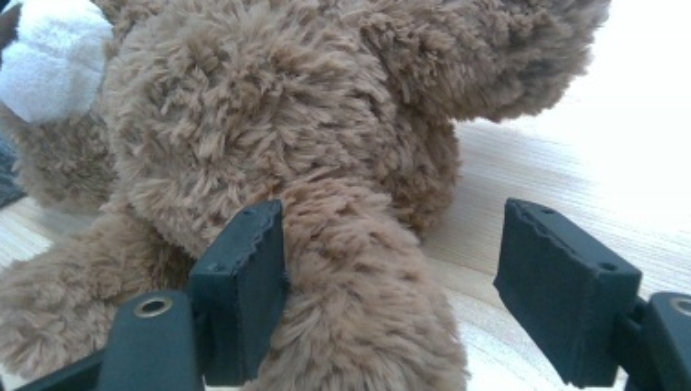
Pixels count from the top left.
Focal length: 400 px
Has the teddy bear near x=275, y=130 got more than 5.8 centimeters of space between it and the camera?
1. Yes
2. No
1. Yes

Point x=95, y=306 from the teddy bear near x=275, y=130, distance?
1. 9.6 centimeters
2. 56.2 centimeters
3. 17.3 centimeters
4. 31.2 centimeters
1. 9.6 centimeters

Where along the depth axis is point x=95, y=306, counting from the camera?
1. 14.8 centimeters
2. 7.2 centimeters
1. 14.8 centimeters

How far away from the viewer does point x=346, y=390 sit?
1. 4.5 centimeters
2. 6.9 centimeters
2. 6.9 centimeters

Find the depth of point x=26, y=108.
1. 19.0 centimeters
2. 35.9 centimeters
1. 19.0 centimeters

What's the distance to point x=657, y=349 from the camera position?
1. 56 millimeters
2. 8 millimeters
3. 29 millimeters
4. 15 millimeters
1. 56 millimeters

